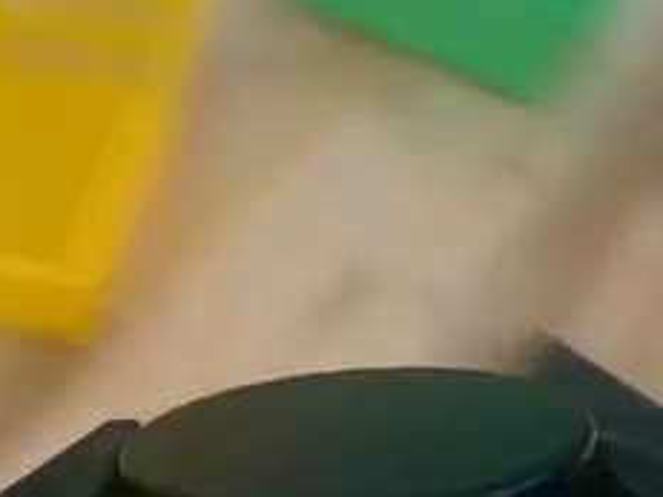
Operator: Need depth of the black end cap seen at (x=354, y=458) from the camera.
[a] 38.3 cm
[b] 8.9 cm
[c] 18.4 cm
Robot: [b]
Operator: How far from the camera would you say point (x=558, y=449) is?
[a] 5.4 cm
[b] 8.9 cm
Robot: [b]
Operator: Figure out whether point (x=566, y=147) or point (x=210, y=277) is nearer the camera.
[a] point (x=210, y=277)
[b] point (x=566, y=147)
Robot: [a]
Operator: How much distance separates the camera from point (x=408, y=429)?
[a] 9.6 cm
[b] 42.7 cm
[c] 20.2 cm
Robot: [a]
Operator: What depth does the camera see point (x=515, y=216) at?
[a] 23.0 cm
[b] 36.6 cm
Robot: [b]
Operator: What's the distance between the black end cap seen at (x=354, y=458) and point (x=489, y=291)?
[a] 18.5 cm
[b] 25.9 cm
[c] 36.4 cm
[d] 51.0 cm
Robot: [b]
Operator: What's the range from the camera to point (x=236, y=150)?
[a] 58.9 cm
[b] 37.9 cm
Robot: [b]
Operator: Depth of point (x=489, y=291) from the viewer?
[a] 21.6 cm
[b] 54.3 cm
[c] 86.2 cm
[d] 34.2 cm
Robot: [d]
